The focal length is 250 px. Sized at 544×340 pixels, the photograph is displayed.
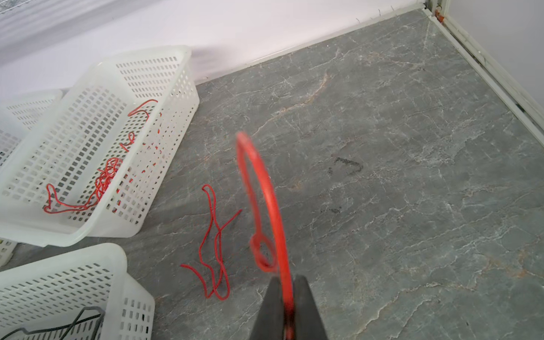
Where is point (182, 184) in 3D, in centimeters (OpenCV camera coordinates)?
(-15.1, 2.2, 44.6)

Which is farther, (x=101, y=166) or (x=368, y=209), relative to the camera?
(x=101, y=166)

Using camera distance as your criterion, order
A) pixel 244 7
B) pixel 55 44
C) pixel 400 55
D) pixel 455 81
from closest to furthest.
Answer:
1. pixel 455 81
2. pixel 400 55
3. pixel 244 7
4. pixel 55 44

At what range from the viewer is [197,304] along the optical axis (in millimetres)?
341

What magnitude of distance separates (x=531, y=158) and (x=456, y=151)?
7.7 cm

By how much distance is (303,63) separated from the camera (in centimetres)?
49.6

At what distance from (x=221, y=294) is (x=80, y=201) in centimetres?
35.4

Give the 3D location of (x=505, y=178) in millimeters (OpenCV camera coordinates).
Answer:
(278, 9, 286)

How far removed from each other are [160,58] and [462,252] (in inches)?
22.16

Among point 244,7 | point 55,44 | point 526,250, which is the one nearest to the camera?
point 526,250

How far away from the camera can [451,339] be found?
0.243m

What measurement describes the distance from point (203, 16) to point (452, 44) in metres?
0.469

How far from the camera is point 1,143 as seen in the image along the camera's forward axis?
2.081ft

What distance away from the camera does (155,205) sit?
0.443 metres

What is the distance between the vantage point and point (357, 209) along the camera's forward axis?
0.328 metres

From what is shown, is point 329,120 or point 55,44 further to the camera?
point 55,44

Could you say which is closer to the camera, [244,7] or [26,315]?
[26,315]

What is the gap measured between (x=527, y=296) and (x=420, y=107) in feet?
0.787

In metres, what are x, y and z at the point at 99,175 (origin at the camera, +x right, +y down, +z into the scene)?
(-0.338, 0.007, 0.522)

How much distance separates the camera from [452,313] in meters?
0.251

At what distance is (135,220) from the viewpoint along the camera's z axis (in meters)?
0.406

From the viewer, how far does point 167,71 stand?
0.512 m

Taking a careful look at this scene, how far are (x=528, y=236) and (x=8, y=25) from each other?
2.862ft
